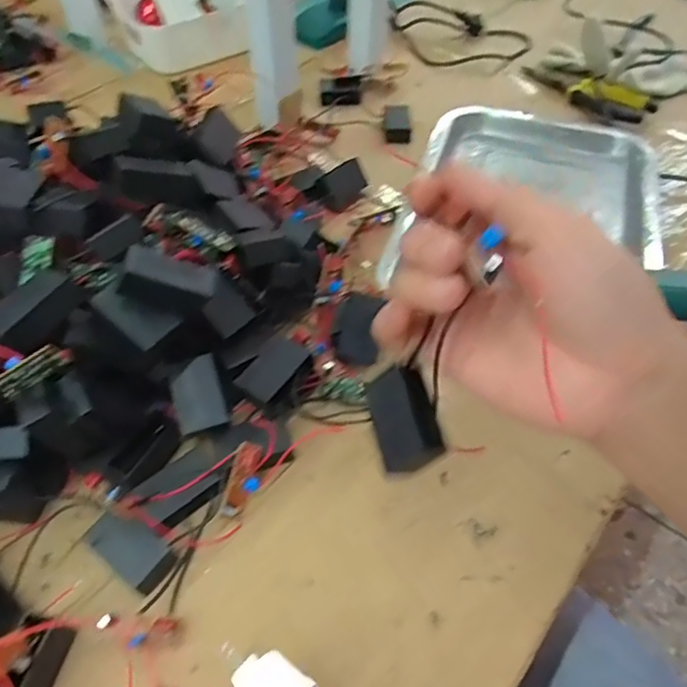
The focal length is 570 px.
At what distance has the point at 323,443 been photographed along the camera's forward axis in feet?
1.20

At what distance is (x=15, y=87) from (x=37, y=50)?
66mm

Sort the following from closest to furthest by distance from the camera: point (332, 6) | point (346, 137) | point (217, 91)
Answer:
point (217, 91) → point (346, 137) → point (332, 6)

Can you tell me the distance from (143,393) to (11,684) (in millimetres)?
165

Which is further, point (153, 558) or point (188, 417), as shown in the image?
point (188, 417)

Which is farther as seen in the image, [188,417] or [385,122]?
[385,122]

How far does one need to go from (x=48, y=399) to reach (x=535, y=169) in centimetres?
49.7

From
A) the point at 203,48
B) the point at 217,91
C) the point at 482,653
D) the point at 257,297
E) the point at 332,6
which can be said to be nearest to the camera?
the point at 482,653

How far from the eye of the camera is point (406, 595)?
12.32 inches

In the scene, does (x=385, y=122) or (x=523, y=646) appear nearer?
(x=523, y=646)

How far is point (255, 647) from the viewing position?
0.30 meters

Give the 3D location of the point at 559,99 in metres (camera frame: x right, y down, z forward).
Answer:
(0.252, -0.285, 0.660)

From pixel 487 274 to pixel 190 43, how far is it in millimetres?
615

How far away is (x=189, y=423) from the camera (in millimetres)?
351

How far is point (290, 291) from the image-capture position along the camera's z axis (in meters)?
0.41

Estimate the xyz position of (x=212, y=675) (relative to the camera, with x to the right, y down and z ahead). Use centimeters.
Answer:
(-6.8, 17.2, 29.3)

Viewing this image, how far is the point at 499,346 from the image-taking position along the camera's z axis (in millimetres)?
227

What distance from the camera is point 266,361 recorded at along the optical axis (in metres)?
0.37

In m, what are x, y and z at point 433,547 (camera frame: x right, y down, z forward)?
(0.052, 0.119, 0.328)

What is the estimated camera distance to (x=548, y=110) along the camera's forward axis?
2.184 ft

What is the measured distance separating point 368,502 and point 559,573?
11.5cm

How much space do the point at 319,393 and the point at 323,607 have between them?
13.6 cm

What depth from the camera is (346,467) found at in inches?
13.92
